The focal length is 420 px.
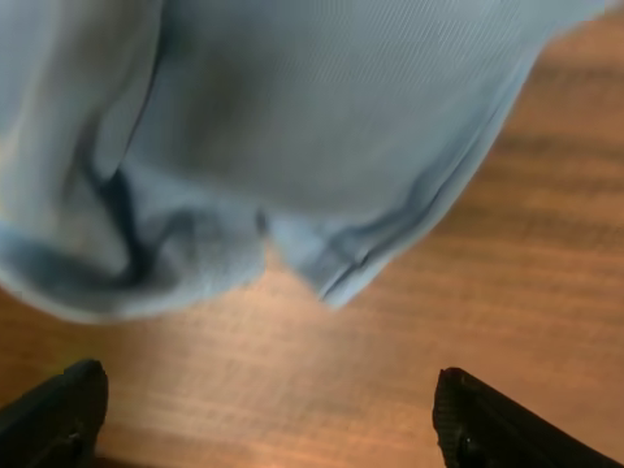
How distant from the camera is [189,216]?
10.4cm

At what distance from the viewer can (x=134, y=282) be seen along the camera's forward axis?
0.340 feet

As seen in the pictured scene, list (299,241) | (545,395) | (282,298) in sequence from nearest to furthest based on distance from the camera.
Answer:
(299,241) → (282,298) → (545,395)

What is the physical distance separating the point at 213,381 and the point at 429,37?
12.1 cm

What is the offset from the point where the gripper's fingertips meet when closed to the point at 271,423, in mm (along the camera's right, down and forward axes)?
(-5, 35, 58)

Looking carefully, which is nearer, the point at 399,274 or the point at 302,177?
the point at 302,177

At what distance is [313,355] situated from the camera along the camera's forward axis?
0.460 feet

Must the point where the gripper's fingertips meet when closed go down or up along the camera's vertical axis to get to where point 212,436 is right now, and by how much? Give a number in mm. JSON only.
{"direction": "down", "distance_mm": 42}

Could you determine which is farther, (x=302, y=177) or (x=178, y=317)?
(x=178, y=317)

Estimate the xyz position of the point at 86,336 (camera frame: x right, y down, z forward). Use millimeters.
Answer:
(-75, 34, 133)

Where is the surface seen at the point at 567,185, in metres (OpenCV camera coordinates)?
(0.068, -0.013, 0.119)

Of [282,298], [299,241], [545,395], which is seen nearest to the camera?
[299,241]

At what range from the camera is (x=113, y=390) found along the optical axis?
0.143 metres

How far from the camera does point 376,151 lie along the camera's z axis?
3.82 inches

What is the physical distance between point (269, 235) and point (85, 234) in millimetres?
44

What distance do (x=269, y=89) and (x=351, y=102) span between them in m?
0.018

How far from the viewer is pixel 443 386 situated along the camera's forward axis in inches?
3.76

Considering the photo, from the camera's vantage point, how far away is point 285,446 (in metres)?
0.158

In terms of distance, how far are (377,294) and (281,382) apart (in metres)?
0.047

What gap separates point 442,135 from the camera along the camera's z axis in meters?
0.098

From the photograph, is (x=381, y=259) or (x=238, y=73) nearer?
(x=238, y=73)

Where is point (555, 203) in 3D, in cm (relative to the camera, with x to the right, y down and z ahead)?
(6.6, -0.8, 12.1)

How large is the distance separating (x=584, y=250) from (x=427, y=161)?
62 millimetres

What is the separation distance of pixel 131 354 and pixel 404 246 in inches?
3.77

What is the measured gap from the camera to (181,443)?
0.511ft

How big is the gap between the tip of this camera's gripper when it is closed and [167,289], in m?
0.034

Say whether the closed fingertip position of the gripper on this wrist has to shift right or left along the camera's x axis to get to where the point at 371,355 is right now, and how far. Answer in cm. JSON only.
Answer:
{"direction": "right", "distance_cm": 2.9}
